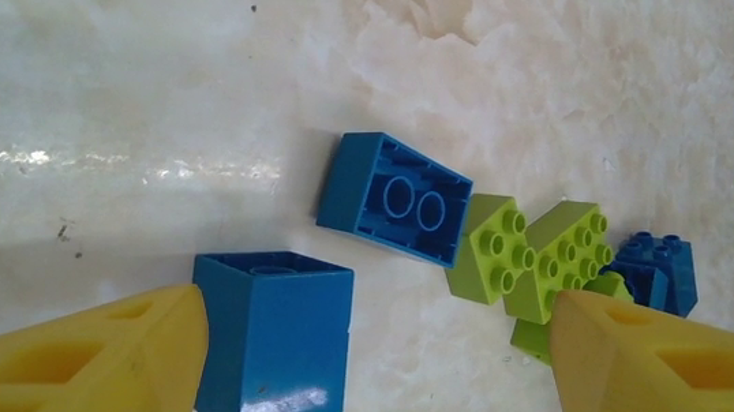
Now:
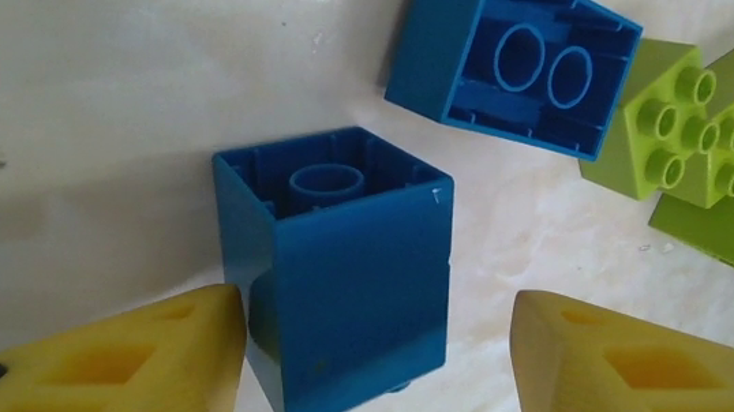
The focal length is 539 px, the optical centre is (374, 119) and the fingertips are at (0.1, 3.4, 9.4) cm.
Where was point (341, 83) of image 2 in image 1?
[287, 215]
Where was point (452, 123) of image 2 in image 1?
[360, 234]
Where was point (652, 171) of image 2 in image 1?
[494, 281]
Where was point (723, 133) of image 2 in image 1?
[543, 265]
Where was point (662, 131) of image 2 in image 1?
[495, 251]
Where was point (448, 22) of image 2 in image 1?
[355, 174]
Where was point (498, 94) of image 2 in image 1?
[388, 221]
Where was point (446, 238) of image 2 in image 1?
[348, 312]
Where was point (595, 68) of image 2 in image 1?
[446, 206]
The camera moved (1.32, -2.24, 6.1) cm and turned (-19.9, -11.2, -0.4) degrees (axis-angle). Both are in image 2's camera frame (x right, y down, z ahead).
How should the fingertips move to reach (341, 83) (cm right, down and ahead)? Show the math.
Match in image 1: (287, 215)
Lens distortion: small
With the camera's turn undone = (287, 215) rotated by (19.9, 11.2, 0.4) degrees = (394, 25)
Disparity in y = 25 - 83 = -58 px
Pixels from centre = 25 - 119 = -94 px
Depth = (focal length * move down - pixels from centre * move ahead) / disparity = (539 * (-2.24) - (-94) * 6.1) / (-58) = (-1207.36 - (-573.4)) / (-58) = -633.96 / (-58) = 10.9 cm
Right of the camera = (x - centre x) * depth / focal length = (341 - 374) * 10.9 / 539 = -0.7 cm
Down from the camera = (y - centre y) * depth / focal length = (83 - 119) * 10.9 / 539 = -0.7 cm
Offset = (right, down, depth) - fingertips = (-0.7, -0.7, 10.9) - (0.1, 3.4, 9.4) = (-0.8, -4.1, 1.5) cm
Would closing now pinch that exact spot? no
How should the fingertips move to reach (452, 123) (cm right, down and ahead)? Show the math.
Match in image 1: (360, 234)
Lens distortion: small
With the camera's turn undone = (360, 234) rotated by (19.9, 11.2, 0.4) degrees = (467, 45)
Disparity in y = 45 - 123 = -78 px
Pixels from centre = 45 - 119 = -74 px
Depth = (focal length * move down - pixels from centre * move ahead) / disparity = (539 * (-2.24) - (-74) * 6.1) / (-78) = (-1207.36 - (-451.4)) / (-78) = -755.96 / (-78) = 9.7 cm
Right of the camera = (x - centre x) * depth / focal length = (452 - 374) * 9.7 / 539 = 1.4 cm
Down from the camera = (y - centre y) * depth / focal length = (123 - 119) * 9.7 / 539 = 0.1 cm
Offset = (right, down, depth) - fingertips = (1.4, 0.1, 9.7) - (0.1, 3.4, 9.4) = (1.3, -3.3, 0.3) cm
Would closing now pinch that exact spot? no
